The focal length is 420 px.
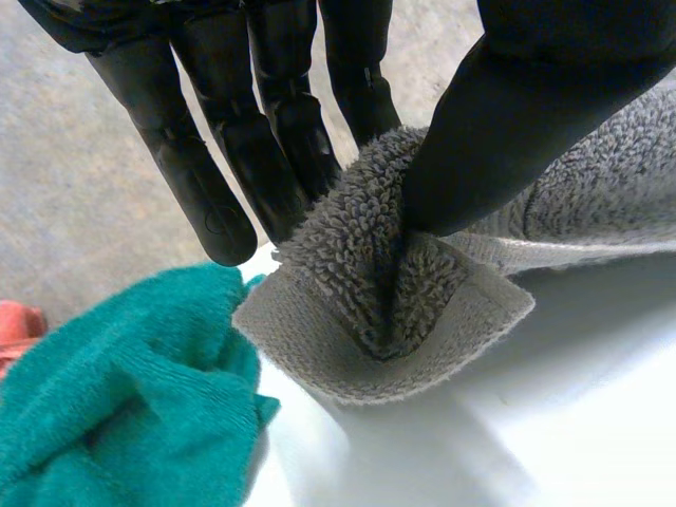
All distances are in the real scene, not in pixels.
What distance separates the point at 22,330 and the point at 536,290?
23.55 inches

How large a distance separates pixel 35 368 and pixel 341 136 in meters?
0.546

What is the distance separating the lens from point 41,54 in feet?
1.722

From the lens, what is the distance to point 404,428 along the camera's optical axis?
209 mm

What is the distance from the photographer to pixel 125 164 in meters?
0.582

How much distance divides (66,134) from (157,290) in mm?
434

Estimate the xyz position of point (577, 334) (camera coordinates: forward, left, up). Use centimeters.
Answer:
(20.9, -12.1, -3.9)

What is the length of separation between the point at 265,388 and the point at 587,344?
0.205 metres

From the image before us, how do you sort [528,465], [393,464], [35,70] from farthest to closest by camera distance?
[35,70]
[393,464]
[528,465]

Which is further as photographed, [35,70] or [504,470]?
[35,70]

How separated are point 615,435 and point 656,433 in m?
0.013

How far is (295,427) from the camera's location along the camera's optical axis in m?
0.247

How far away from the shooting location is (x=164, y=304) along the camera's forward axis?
0.240 meters

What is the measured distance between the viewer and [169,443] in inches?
8.60

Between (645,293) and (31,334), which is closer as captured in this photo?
(645,293)

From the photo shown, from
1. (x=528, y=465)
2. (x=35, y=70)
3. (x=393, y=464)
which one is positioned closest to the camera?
(x=528, y=465)

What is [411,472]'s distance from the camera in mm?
186

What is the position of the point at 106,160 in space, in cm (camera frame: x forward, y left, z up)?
(57.3, 32.4, 13.5)

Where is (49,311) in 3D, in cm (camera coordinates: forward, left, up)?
(59.0, 41.6, -7.8)

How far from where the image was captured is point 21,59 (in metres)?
0.519

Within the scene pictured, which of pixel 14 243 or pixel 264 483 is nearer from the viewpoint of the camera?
pixel 264 483

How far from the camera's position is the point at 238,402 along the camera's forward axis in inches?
8.87

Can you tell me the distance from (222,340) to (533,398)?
18.7 centimetres
